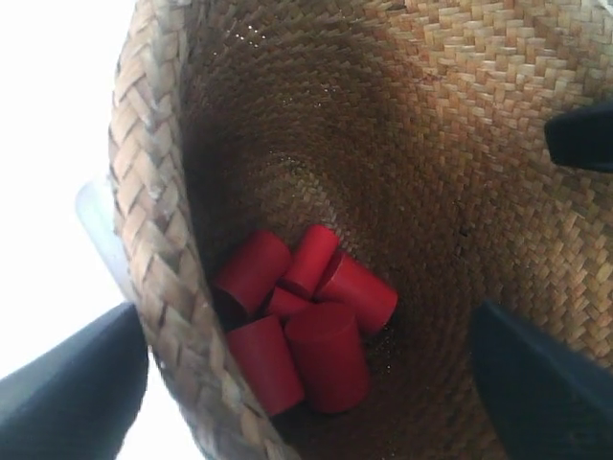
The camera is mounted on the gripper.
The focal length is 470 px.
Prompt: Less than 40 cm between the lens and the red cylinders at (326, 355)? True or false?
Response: True

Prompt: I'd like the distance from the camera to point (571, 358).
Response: Approximately 8.7 cm

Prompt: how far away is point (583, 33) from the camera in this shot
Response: Approximately 23.0 cm

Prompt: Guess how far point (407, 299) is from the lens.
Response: Approximately 32.9 cm

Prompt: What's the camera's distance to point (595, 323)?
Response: Approximately 23.7 cm

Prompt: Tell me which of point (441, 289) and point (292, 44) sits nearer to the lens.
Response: Point (292, 44)

